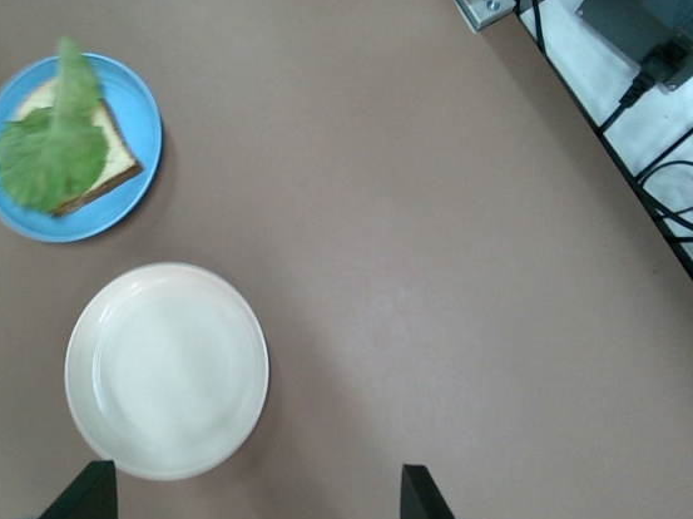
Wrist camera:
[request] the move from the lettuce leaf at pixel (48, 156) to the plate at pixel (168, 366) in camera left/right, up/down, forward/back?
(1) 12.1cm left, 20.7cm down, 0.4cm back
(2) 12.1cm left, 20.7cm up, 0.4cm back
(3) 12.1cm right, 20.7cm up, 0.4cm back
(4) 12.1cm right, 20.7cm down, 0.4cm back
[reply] (4) 12.1cm right, 20.7cm down, 0.4cm back
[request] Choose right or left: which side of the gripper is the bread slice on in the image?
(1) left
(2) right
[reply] (1) left
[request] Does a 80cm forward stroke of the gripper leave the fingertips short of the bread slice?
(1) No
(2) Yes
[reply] (1) No
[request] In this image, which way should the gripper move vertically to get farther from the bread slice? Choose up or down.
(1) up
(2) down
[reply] (2) down
